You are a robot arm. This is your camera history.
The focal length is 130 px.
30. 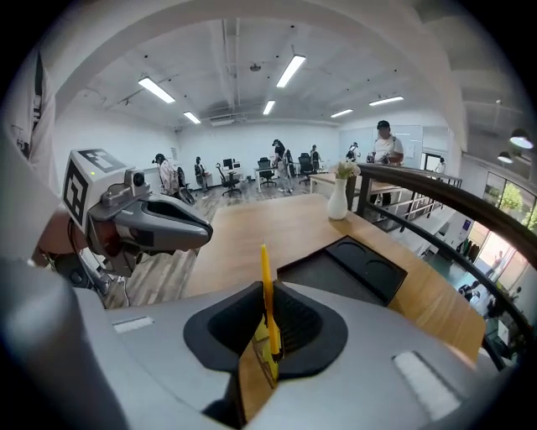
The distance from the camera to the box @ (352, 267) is 0.26 metres.
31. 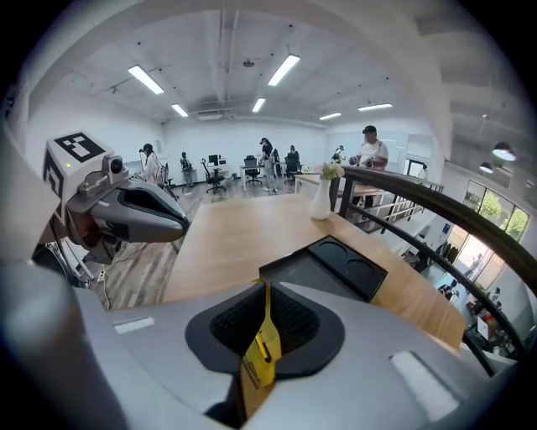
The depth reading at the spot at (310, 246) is 0.34 metres.
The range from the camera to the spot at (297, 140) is 5.59 metres.
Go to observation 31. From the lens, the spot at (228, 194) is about 3.83 metres away.
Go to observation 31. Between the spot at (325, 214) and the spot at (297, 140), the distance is 6.37 metres.
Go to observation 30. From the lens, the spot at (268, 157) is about 5.55 metres away.
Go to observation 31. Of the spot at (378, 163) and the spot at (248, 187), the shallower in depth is the spot at (378, 163).
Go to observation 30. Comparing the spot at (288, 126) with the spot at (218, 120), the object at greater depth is the spot at (288, 126).
